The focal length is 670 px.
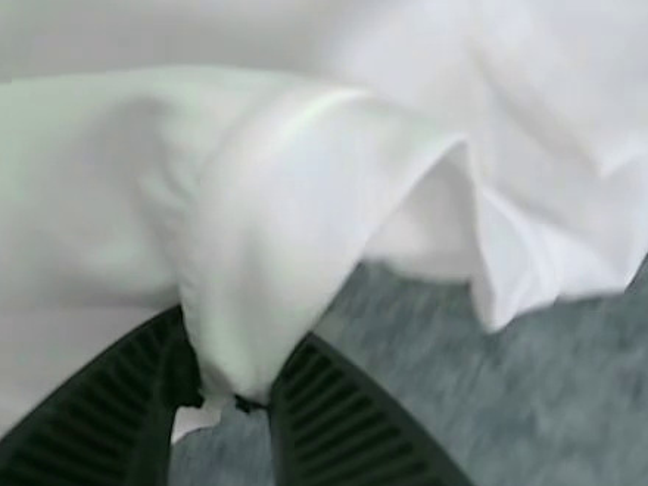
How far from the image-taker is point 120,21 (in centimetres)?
16.0

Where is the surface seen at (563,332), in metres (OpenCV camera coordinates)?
(0.064, 0.024, 0.187)

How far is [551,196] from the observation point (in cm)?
18.3

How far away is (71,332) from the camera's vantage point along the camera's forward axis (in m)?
0.15

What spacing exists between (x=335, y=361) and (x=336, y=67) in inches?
3.62

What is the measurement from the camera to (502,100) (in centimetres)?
18.4

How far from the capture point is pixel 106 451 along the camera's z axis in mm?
91

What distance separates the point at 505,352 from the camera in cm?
18.6

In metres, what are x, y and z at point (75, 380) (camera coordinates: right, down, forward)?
(-0.037, 0.021, 0.100)

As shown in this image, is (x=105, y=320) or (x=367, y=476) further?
(x=105, y=320)

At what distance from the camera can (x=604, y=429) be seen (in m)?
0.18

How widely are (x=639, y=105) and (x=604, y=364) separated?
70 mm

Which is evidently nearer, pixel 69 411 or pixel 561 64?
pixel 69 411

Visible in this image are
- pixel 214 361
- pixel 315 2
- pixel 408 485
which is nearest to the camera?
pixel 408 485

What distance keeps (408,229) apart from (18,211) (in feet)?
0.28

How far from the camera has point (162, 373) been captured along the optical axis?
10.9cm

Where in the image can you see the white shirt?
[264, 201]
